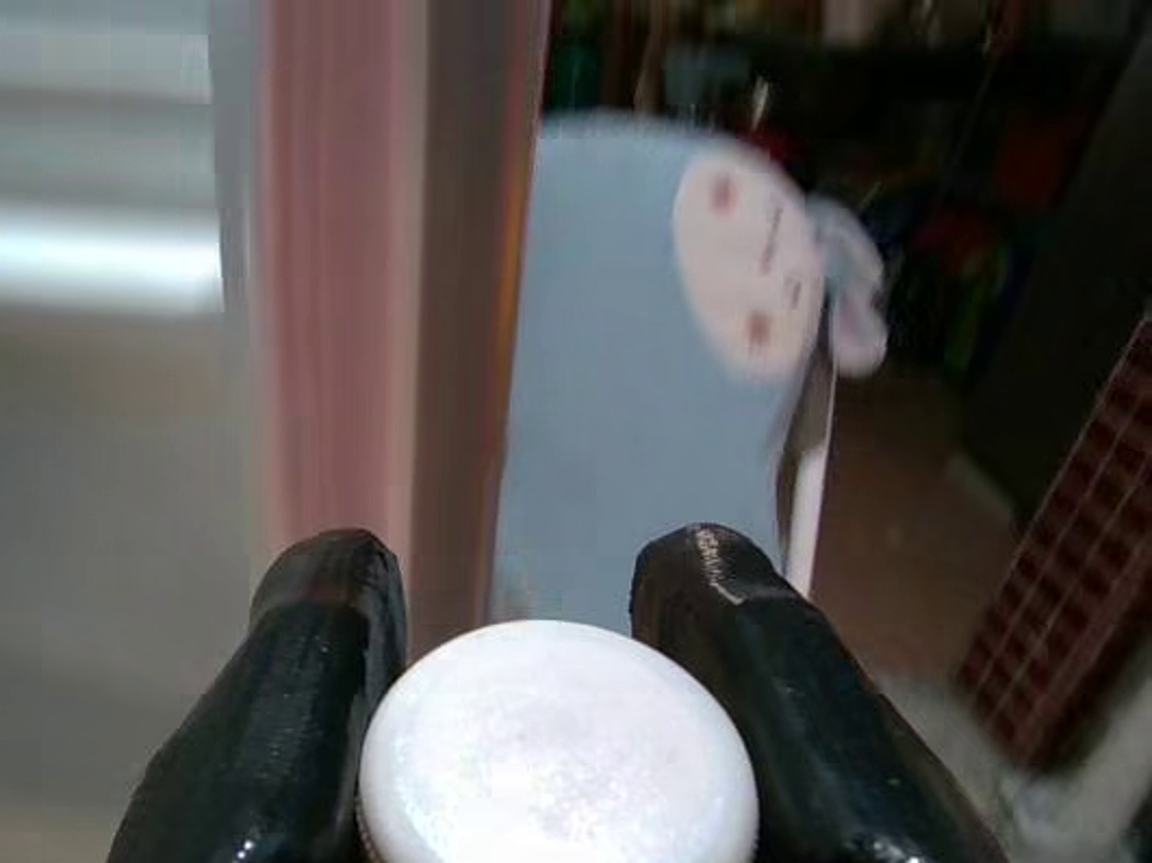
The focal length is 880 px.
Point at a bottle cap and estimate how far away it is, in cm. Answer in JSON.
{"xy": [558, 794], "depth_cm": 6.0}
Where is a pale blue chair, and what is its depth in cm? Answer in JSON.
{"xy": [654, 369], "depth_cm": 59.3}
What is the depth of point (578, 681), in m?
0.07
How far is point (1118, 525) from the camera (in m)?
0.97
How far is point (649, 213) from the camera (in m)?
0.59
